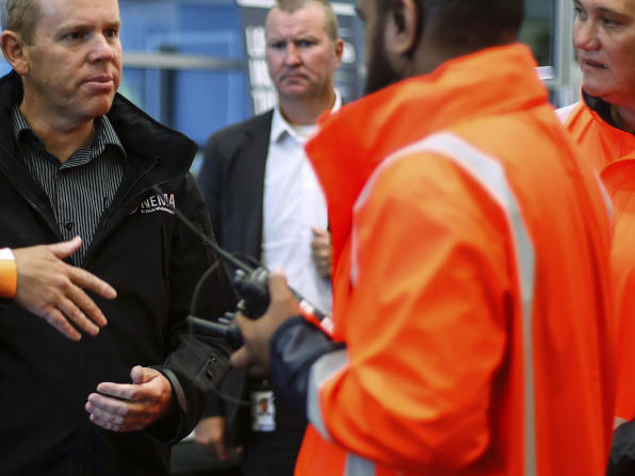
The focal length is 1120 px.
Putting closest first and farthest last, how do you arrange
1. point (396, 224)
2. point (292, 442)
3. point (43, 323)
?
1. point (396, 224)
2. point (43, 323)
3. point (292, 442)

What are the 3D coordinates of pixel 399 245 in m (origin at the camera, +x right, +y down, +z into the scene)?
(0.09, 0.01, 1.23)

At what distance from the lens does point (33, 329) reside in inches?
74.7

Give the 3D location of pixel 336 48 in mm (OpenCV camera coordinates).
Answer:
(60, -615, 3631)

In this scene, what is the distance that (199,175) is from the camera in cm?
350

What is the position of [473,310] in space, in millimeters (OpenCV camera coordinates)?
(171, 79, 1235)

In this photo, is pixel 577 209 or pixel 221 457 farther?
pixel 221 457

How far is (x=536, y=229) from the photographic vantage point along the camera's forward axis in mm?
1285

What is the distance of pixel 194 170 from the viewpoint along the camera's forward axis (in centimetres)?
773

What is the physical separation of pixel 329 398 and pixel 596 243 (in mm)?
388

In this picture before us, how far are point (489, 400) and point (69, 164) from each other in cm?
103

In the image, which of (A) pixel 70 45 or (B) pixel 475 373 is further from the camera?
(A) pixel 70 45

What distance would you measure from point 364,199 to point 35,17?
983mm

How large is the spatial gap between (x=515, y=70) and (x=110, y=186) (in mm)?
933

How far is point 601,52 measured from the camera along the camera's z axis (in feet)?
6.51

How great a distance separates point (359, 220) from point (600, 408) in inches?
15.9

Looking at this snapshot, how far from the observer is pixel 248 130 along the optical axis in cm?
347

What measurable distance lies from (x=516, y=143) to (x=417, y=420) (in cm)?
34

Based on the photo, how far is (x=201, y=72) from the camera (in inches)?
413

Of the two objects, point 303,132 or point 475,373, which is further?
point 303,132

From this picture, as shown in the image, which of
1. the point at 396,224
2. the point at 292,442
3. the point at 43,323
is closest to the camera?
the point at 396,224

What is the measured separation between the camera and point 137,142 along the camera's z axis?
6.79 feet

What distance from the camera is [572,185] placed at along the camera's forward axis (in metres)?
1.37
